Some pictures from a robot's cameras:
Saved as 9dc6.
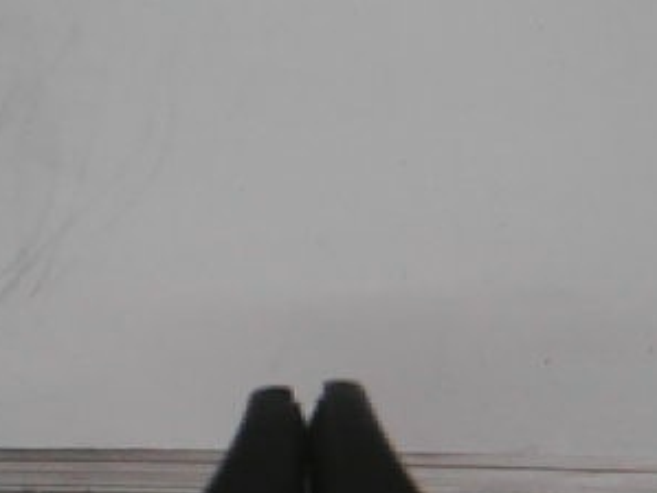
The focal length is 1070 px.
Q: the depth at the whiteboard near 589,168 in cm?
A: 23.4 cm.
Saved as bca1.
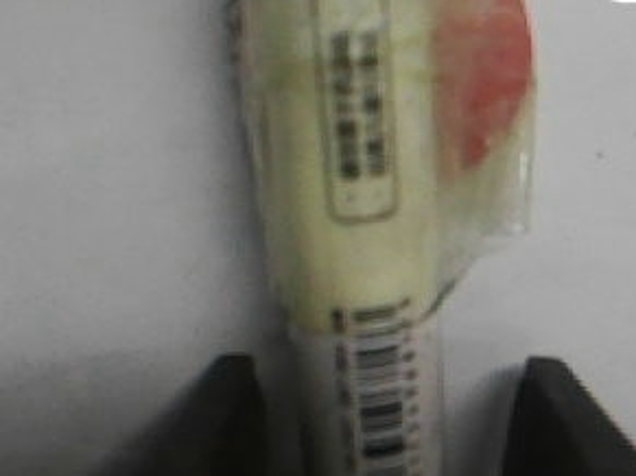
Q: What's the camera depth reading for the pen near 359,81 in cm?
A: 8.5 cm.
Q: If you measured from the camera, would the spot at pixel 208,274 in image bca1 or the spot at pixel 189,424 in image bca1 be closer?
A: The spot at pixel 189,424 in image bca1.
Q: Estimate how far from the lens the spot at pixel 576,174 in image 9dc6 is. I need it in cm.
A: 23.5 cm.
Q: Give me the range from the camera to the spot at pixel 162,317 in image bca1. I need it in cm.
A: 12.1 cm.
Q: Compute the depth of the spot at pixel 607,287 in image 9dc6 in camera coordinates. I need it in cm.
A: 22.9 cm.
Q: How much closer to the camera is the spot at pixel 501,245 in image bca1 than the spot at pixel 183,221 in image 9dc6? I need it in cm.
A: 12.9 cm.
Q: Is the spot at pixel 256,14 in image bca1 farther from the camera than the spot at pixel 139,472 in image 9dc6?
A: No.
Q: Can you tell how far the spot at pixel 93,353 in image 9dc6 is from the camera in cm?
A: 24.8 cm.
